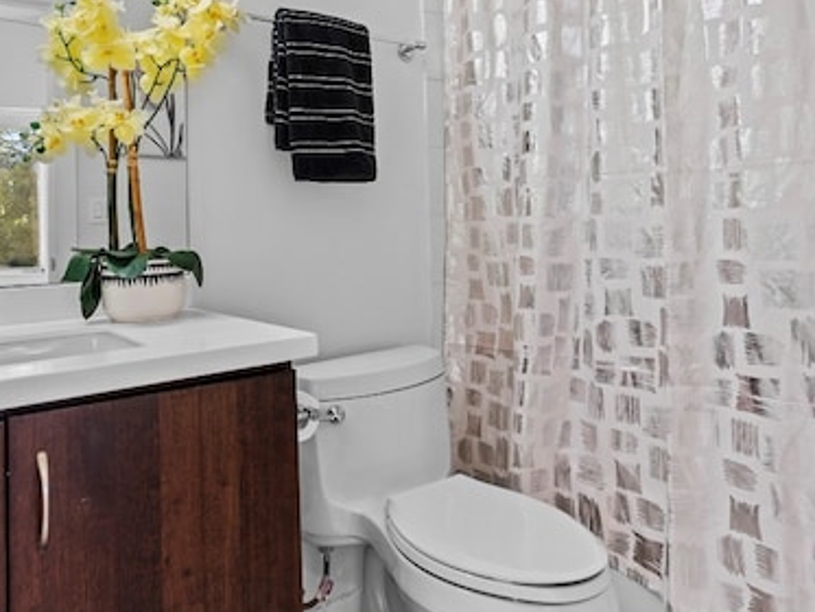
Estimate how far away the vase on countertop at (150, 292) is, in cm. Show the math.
Edge pixels: (101, 291), (190, 291)
Physical size ≈ 17.5 cm
Apparent size = 190 − 101 = 89 px
Focal length ≈ 680 px
Depth = focal length × physical size / apparent size = 680 × 17.5 / 89 = 133.7 cm
